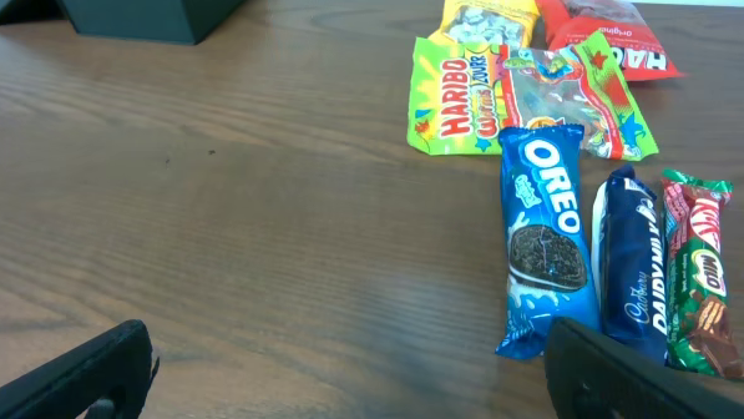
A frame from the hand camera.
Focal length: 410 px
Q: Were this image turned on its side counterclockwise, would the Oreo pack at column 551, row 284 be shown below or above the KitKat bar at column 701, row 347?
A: below
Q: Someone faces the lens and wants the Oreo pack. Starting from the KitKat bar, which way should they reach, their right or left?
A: right
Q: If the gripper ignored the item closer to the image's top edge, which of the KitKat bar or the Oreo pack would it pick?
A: the KitKat bar
